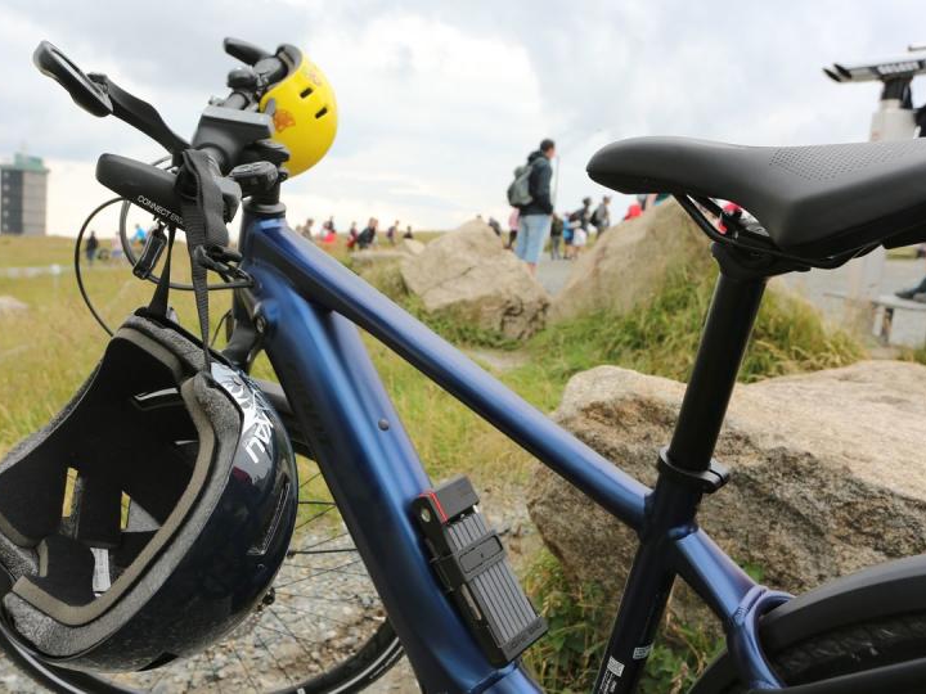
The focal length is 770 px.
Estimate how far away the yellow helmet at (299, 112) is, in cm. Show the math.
Edges: (277, 54), (319, 162)
Actual span: about 27.2 cm
Apparent span = sqrt((319 - 277)^2 + (162 - 54)^2) = 116 px
Distance = focal length * actual span / apparent span = 770 * 27.2 / 116 = 180.6 cm
